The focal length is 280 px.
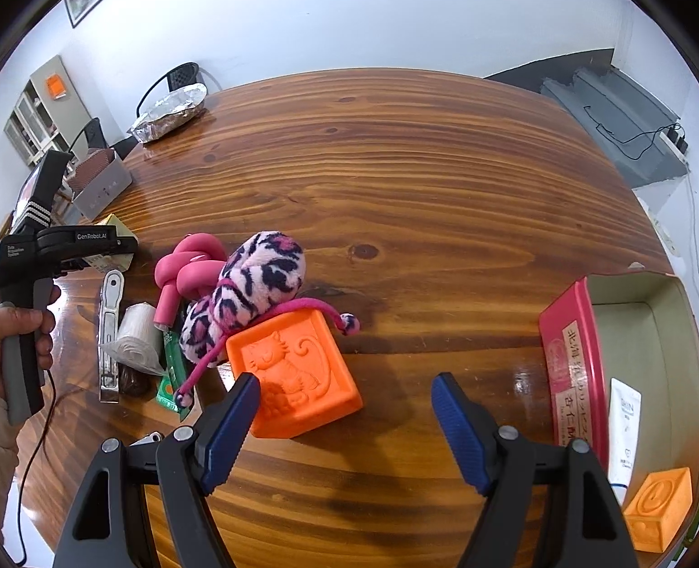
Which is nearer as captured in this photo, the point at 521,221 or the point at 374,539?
the point at 374,539

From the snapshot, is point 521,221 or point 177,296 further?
point 521,221

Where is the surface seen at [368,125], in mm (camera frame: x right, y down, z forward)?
(25, -204, 316)

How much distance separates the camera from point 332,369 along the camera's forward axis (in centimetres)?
11.9

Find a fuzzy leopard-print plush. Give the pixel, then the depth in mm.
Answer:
[247, 293], 126 mm

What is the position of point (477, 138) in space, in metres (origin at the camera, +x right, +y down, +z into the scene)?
(0.162, -0.188, 0.293)

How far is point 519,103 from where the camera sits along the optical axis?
1.221 ft

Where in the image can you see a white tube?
(625, 429)

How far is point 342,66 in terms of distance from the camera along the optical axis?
4.323 feet

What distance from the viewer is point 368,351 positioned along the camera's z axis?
174 mm

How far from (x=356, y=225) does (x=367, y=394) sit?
0.437 feet

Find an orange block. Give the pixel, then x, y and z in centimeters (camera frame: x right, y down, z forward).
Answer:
(297, 370), at (-2.4, 3.9, 12.0)

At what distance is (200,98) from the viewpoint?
0.42 m

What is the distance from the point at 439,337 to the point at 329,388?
3.61 inches

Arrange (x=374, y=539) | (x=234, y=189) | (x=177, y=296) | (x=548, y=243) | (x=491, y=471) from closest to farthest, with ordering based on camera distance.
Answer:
(x=491, y=471)
(x=374, y=539)
(x=177, y=296)
(x=548, y=243)
(x=234, y=189)

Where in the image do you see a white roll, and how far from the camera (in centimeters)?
(136,336), 14.8 centimeters

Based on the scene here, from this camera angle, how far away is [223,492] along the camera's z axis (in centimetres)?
13.0

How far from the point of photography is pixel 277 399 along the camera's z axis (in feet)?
0.37

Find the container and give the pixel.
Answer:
[646, 356]

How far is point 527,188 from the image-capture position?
9.60 inches

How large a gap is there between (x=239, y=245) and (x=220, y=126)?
0.30 meters

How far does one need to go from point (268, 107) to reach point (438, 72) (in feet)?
1.17
